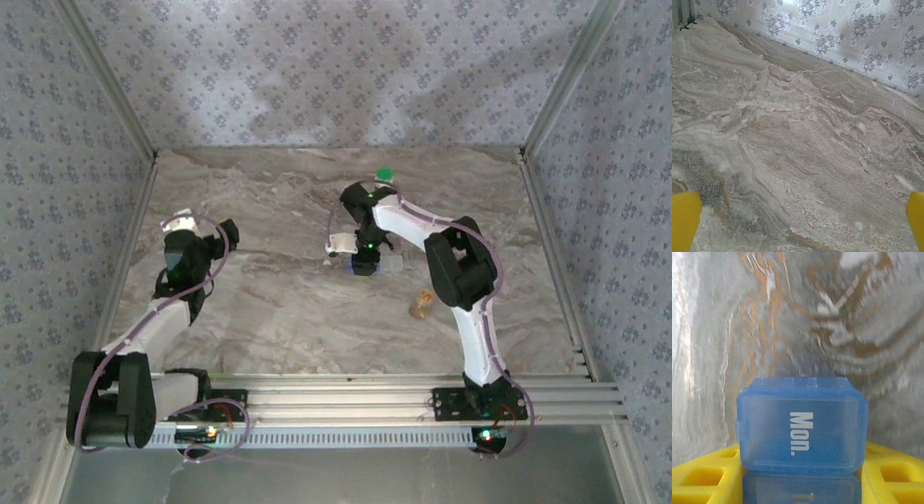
Query: Please find the distance between the pill box at column 801, row 424 and the gripper's fingertips.
Result: 32 mm
